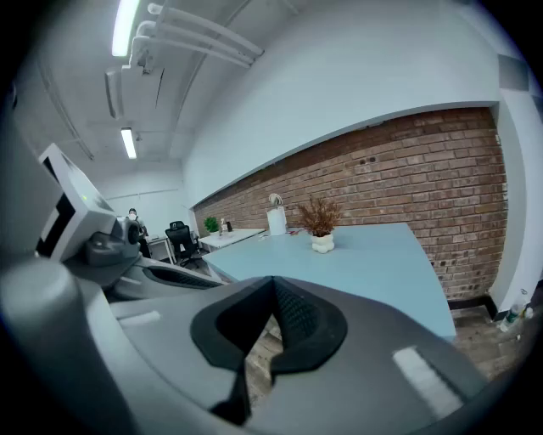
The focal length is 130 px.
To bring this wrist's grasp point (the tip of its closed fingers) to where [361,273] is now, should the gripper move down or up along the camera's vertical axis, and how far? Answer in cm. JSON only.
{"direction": "down", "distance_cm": 13.1}

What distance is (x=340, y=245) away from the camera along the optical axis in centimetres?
59.0

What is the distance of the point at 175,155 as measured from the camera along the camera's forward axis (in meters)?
3.274

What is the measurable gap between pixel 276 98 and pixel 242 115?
1.680 ft

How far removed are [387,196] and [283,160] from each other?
89.5 centimetres

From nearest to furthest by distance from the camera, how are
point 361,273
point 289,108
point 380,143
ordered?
1. point 361,273
2. point 380,143
3. point 289,108

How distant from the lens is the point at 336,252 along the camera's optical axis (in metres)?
0.525

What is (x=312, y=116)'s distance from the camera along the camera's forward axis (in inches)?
29.81

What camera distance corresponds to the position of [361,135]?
2.237 feet

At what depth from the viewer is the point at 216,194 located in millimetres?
2244

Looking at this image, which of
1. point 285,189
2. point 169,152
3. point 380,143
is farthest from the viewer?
point 169,152

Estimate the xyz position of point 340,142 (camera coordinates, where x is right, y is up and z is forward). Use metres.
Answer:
(0.483, 0.525, 0.788)

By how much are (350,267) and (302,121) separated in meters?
0.976

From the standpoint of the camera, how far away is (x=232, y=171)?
60.36 inches

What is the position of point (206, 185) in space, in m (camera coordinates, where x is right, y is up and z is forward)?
(-1.247, 0.551, 2.198)

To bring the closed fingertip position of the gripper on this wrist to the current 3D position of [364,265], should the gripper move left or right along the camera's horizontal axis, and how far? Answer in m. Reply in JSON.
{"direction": "right", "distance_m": 0.320}

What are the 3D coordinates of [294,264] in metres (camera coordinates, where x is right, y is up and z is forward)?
(0.090, -0.208, 0.516)

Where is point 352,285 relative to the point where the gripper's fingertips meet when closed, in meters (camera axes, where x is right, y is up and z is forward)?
(0.229, -0.146, 0.193)

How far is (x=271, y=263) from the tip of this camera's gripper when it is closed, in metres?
0.489

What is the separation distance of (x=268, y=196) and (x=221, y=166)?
0.929 m

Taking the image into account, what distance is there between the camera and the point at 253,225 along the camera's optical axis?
164.7cm

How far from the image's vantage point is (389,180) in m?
0.633

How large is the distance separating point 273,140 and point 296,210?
0.656 metres

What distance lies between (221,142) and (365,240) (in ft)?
6.435

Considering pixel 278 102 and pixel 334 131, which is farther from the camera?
pixel 278 102

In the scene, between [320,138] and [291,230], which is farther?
[291,230]
